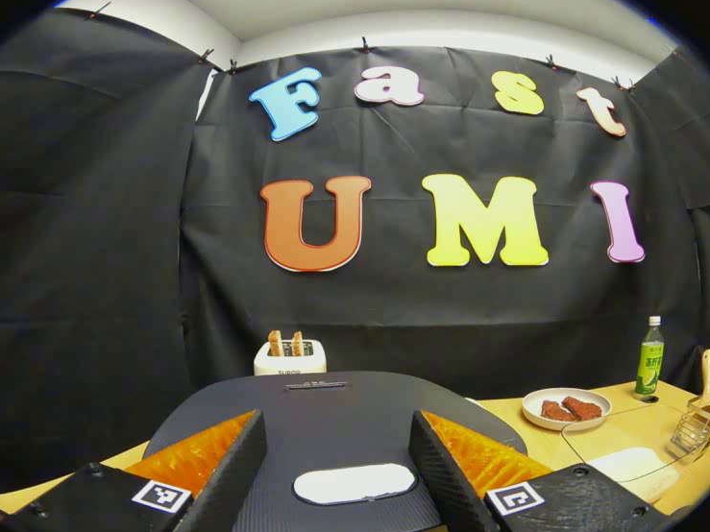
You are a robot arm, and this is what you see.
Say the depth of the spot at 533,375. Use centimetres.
71.6
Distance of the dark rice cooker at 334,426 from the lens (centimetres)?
15.2
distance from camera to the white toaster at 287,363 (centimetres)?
47.1
